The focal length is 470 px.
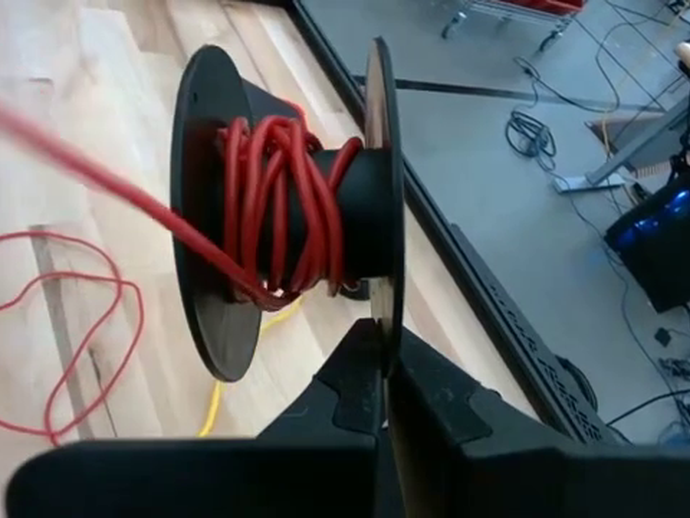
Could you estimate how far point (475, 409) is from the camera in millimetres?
66

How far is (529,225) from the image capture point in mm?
2113

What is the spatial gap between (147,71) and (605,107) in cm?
363.8

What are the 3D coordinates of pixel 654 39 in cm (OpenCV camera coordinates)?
(321.6, -227.7, 484.2)

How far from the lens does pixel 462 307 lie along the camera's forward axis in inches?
18.80

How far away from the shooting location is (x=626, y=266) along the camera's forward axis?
2276 millimetres

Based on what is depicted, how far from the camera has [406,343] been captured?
9.2 cm

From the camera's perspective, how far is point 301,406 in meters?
0.066

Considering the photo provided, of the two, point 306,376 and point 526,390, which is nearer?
point 306,376

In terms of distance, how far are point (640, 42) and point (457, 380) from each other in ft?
18.922

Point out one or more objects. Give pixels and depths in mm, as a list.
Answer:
- small black reel [370, 213]: 99 mm

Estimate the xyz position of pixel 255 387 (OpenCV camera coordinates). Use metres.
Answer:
(-0.065, 0.093, 0.333)

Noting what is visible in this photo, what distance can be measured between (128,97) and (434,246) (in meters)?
0.341

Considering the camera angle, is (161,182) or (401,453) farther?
(161,182)

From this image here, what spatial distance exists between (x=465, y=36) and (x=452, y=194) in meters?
1.614

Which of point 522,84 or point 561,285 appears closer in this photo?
point 561,285

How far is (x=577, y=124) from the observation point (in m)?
3.032

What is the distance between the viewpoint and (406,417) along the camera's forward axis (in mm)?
82
